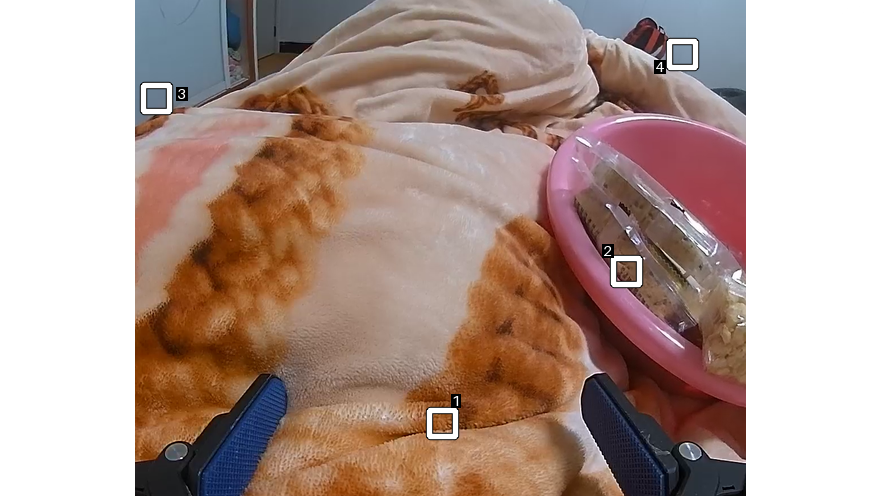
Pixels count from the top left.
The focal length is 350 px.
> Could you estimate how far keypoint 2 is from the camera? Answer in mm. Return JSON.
{"value_mm": 188}
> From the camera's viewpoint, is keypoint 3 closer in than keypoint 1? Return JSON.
{"value": false}
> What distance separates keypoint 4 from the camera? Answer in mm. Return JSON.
{"value_mm": 1767}
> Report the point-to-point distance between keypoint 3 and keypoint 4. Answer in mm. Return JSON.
{"value_mm": 3283}
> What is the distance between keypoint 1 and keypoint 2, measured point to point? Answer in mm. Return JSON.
{"value_mm": 144}
